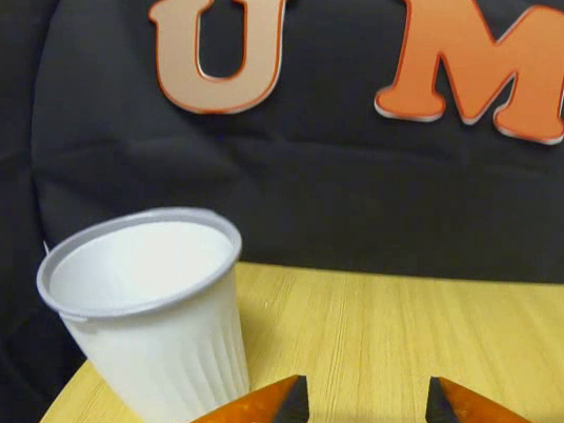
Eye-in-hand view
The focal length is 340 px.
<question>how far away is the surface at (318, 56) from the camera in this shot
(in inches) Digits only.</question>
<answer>12.6</answer>
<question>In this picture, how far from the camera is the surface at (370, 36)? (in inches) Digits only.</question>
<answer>11.8</answer>
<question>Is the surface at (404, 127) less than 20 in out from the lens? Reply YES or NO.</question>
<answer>YES</answer>
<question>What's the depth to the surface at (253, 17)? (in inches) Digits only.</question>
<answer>12.1</answer>
